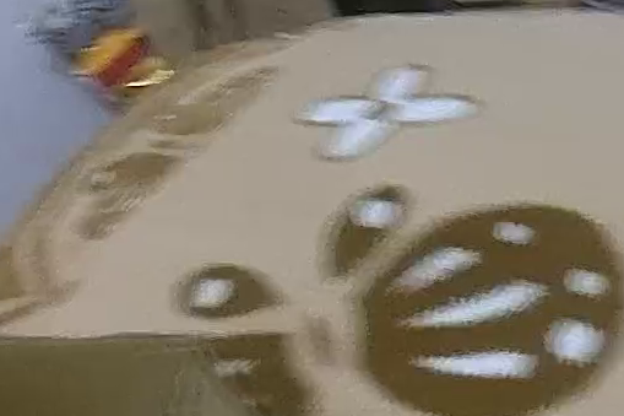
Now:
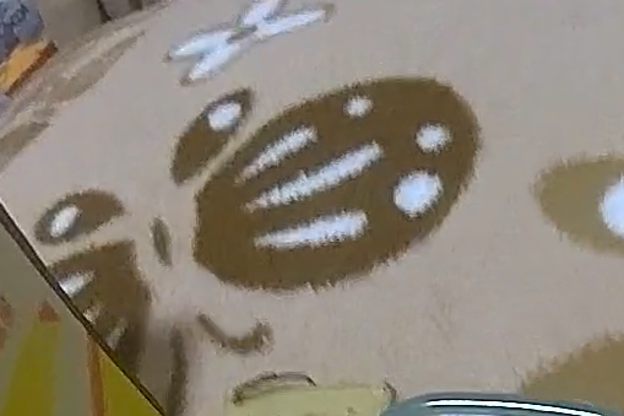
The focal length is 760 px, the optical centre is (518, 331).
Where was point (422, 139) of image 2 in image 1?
[577, 284]
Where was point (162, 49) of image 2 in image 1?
[294, 107]
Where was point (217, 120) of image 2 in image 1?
[370, 217]
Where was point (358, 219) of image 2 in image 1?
[521, 359]
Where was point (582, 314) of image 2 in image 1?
out of view
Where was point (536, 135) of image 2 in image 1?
out of view
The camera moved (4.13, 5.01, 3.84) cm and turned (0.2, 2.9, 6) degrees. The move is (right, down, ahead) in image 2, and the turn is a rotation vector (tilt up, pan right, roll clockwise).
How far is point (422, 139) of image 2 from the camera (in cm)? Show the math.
Match in image 1: (577, 284)
Lens distortion: small
Without the rotation = (577, 284) rotated by (-0.2, -2.9, -6) degrees = (533, 283)
Disparity in y = 283 - 139 = 144 px
Pixels from centre = 283 - 331 = -48 px
Depth = (focal length · move down - pixels from centre · move ahead) / disparity = (760 · 5.01 - (-48) · 3.84) / 144 = (3807.6 - (-184.32)) / 144 = 3991.92 / 144 = 27.7 cm
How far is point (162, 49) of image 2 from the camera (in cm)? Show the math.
Match in image 1: (294, 107)
Lens distortion: too large to triangulate
Depth ≈ 41.5 cm
